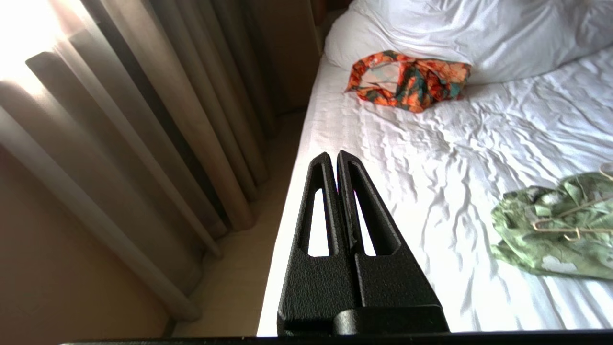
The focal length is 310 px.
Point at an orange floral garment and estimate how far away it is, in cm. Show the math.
Pixel: (399, 80)
Endpoints: (403, 108), (412, 57)
Span in the image = √((412 − 403)² + (108 − 57)²) = 52 px
True span ≈ 18.3 cm
Distance from the camera = focal length × true span / span in the image = 310 × 18.3 / 52 = 109.1 cm
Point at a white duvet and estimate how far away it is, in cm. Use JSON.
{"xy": [503, 140], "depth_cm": 85.5}
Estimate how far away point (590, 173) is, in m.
0.676
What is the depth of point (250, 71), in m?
1.836
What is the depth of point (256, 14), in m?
1.992
